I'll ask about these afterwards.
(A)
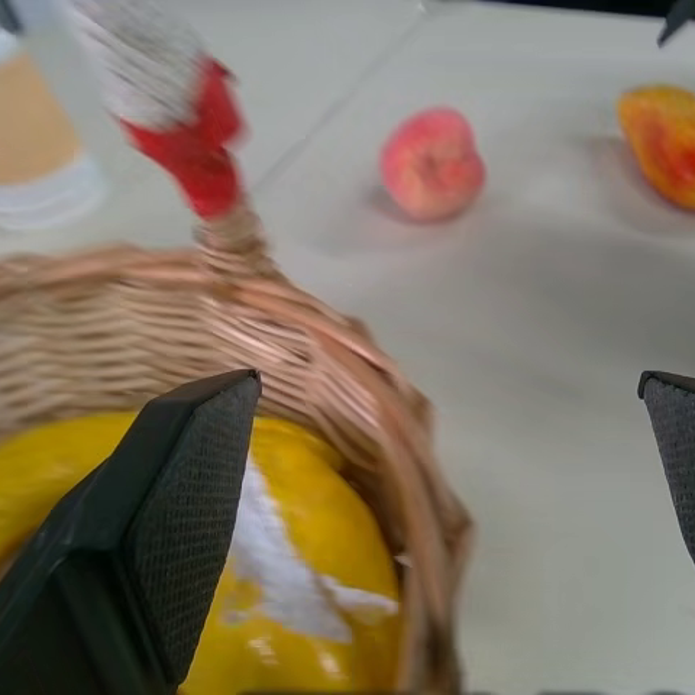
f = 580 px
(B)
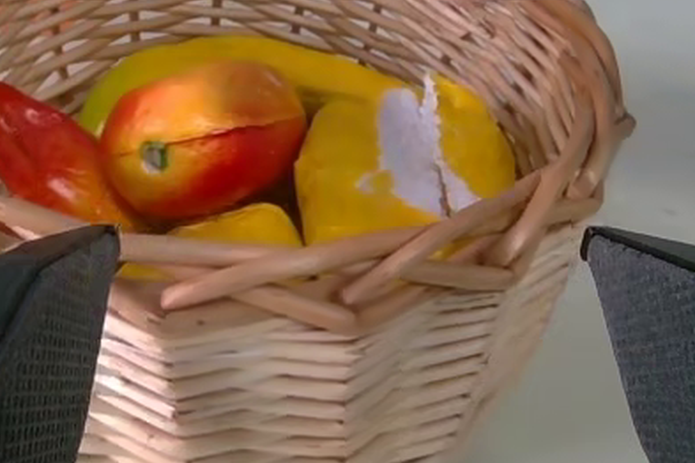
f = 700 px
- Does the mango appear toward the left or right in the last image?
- left
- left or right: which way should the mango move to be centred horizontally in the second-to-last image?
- left
